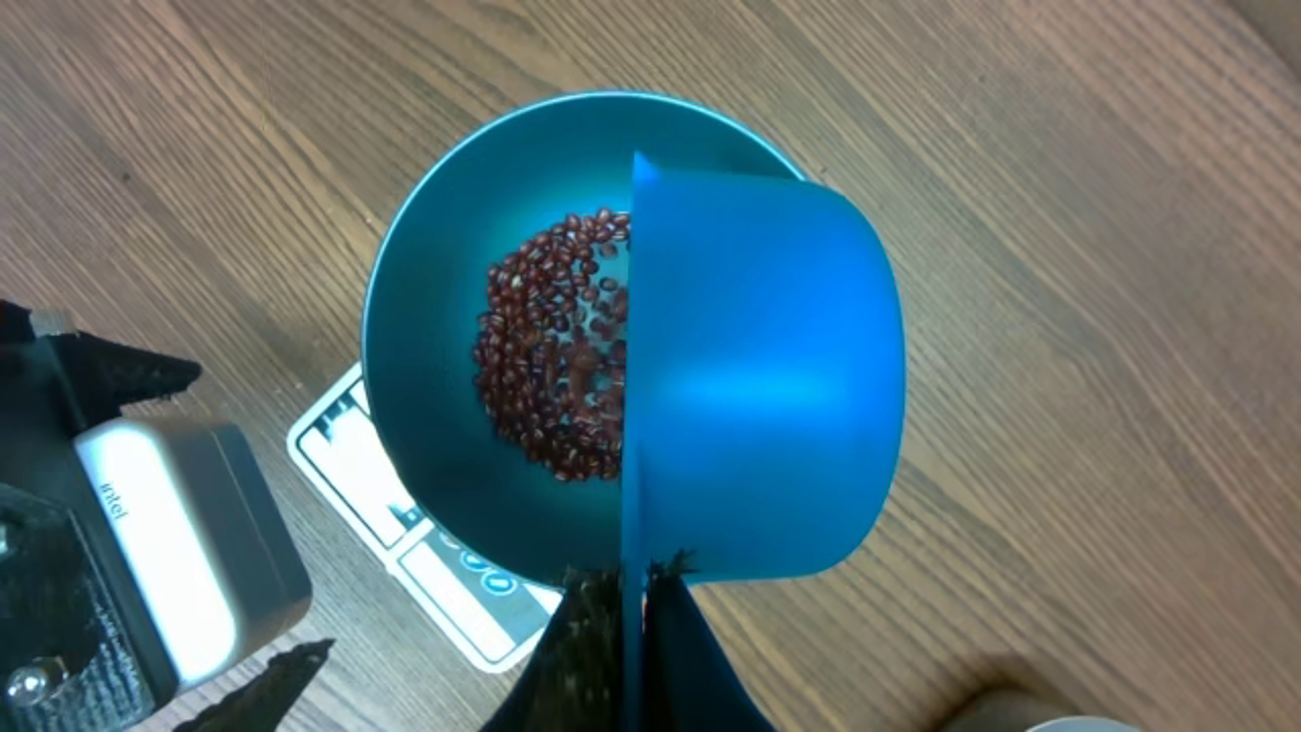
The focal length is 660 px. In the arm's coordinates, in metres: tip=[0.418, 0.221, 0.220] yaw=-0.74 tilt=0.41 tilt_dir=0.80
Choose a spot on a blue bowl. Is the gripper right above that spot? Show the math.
Blue bowl: pixel (539, 165)
Going straight down, the gripper lands at: (640, 425)
Offset right in the image ≈ -0.038 m
Offset up in the image ≈ 0.104 m
Image right, in the arm's axes = (cos(yaw), sin(yaw)) = (cos(-0.74), sin(-0.74)) = (0.738, -0.674)
Image up, in the arm's axes = (-sin(yaw), cos(yaw)) = (0.674, 0.738)
Move = offset right · image right + offset up · image up = -0.038 · (0.738, -0.674) + 0.104 · (0.674, 0.738) = (0.042, 0.102) m
New position = tip + move = (0.418, 0.221) + (0.042, 0.102) = (0.460, 0.323) m
Distance to move = √(0.042² + 0.102²) = 0.110 m
Lined up (within 0.02 m)? 0.110 ≥ 0.02, so no
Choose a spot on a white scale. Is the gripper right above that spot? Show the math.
White scale: pixel (490, 608)
Going straight down, the gripper lands at: (640, 425)
Offset right in the image ≈ -0.069 m
Offset up in the image ≈ -0.085 m
Image right, in the arm's axes = (cos(yaw), sin(yaw)) = (cos(-0.74), sin(-0.74)) = (0.738, -0.674)
Image up, in the arm's axes = (-sin(yaw), cos(yaw)) = (0.674, 0.738)
Move = offset right · image right + offset up · image up = -0.069 · (0.738, -0.674) + (-0.085) · (0.674, 0.738) = (-0.108, -0.016) m
New position = tip + move = (0.418, 0.221) + (-0.108, -0.016) = (0.310, 0.205) m
Distance to move = √((-0.108)² + (-0.016)²) = 0.109 m
Lined up (within 0.02 m)? 0.109 ≥ 0.02, so no
